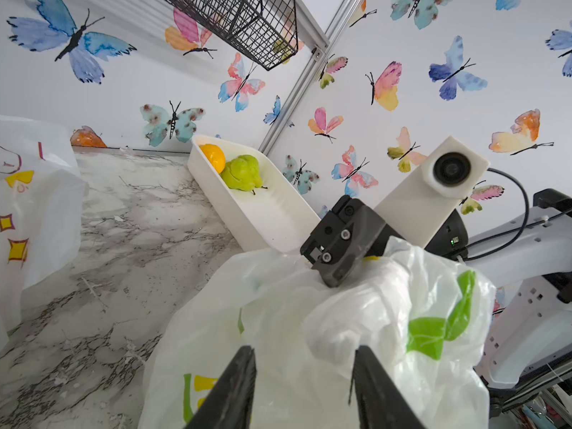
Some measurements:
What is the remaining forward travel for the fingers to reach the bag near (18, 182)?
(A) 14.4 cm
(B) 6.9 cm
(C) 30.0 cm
A
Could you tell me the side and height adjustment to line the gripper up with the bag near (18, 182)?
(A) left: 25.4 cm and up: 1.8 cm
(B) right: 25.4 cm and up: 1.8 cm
A
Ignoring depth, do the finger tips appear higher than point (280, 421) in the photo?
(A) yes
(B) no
A
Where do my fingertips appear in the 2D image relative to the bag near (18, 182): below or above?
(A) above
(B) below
B
